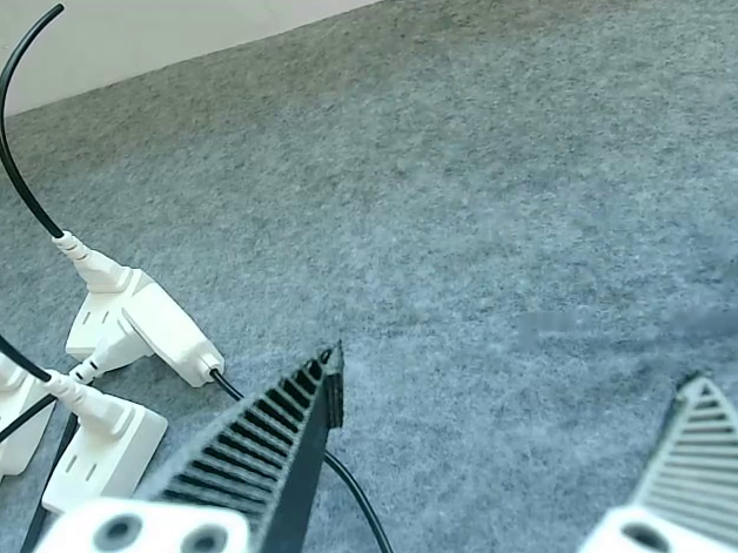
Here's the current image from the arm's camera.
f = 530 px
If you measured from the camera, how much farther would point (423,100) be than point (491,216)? 6.8 centimetres
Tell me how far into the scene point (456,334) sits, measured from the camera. 22.1 centimetres
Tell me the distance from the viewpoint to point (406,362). 22.0 centimetres
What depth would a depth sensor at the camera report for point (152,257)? 30.5 centimetres
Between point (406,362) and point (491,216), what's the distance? 8.4 centimetres
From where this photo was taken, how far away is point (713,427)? 9.3 centimetres
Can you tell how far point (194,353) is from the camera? 22.7 centimetres
